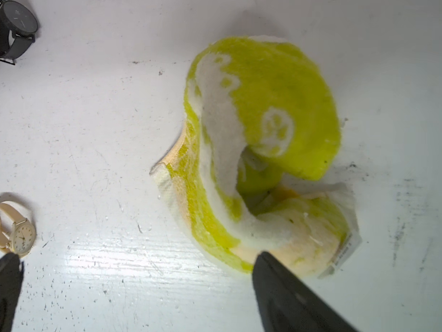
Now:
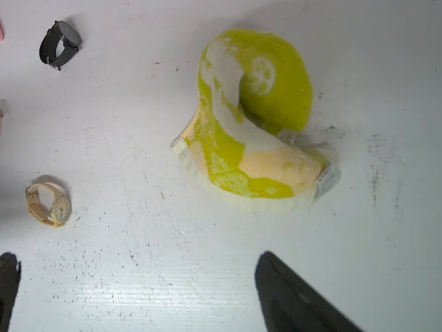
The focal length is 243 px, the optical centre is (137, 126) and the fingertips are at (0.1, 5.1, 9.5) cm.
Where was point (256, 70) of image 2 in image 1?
[266, 134]
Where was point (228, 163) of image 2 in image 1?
[216, 240]
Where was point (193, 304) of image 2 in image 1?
out of view
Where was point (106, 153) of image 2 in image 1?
[74, 172]
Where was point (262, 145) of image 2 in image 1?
[265, 244]
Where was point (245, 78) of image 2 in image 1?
[249, 149]
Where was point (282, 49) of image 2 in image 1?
[305, 85]
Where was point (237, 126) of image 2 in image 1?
[231, 220]
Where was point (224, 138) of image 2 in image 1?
[214, 221]
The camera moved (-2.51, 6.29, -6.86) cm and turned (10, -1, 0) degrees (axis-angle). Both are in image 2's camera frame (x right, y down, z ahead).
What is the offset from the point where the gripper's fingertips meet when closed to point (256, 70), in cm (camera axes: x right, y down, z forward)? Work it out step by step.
In image 1: (266, 134)
Lens distortion: small
Corrected for the turn = (266, 134) rotated by (-10, 1, 0) degrees = (274, 177)
Disparity in y = 177 − 70 = 107 px
Pixels from centre = 177 − 126 = 51 px
Depth = (focal length × move down − pixels from centre × move ahead) ÷ disparity = (243 × 6.29 − 51 × (-6.86)) ÷ 107 = (1528.47 − (-349.86)) ÷ 107 = 1878.33 ÷ 107 = 17.6 cm
Right of the camera ≈ 8.7 cm
Down from the camera ≈ -3.8 cm
From the fingertips = (right, down, depth) − fingertips = (8.7, -3.8, 17.6) − (0.1, 5.1, 9.5) = (8.6, -8.9, 8.1) cm
Between the fingers? no
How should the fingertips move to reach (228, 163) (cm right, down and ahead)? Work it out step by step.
In image 1: (216, 240)
Lens distortion: small
Corrected for the turn = (216, 240) rotated by (-10, 1, 0) degrees = (230, 298)
Disparity in y = 298 − 163 = 135 px
Pixels from centre = 298 − 126 = 172 px
Depth = (focal length × move down − pixels from centre × move ahead) ÷ disparity = (243 × 6.29 − 172 × (-6.86)) ÷ 135 = (1528.47 − (-1179.92)) ÷ 135 = 2708.39 ÷ 135 = 20.1 cm
Right of the camera ≈ 7.5 cm
Down from the camera ≈ 2.8 cm
From the fingertips = (right, down, depth) − fingertips = (7.5, 2.8, 20.1) − (0.1, 5.1, 9.5) = (7.4, -2.3, 10.6) cm
Between the fingers? no
